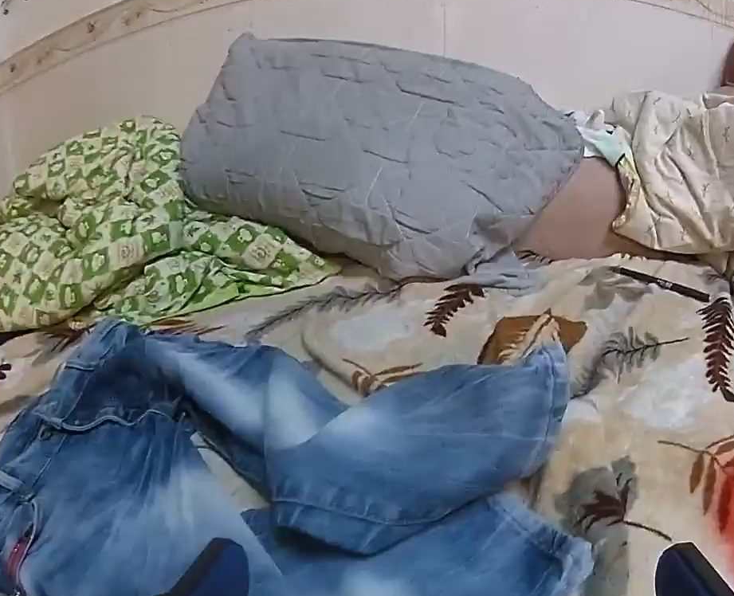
Query: Find the distance between the point at (206, 190) and the camera.
Result: Relative to the camera, the point at (206, 190) sits at a depth of 27.8 inches.
Query: Find the distance between the point at (603, 545) and the camera.
Result: Seen from the camera, the point at (603, 545) lies at a depth of 9.2 inches.
Query: Work out how far the point at (39, 252) is from the camera's viewpoint.
Result: The distance between the lens and the point at (39, 252) is 24.8 inches.
Query: I want to know how far the point at (95, 390) is from the camera.
Result: In this image, the depth of the point at (95, 390) is roughly 16.5 inches.
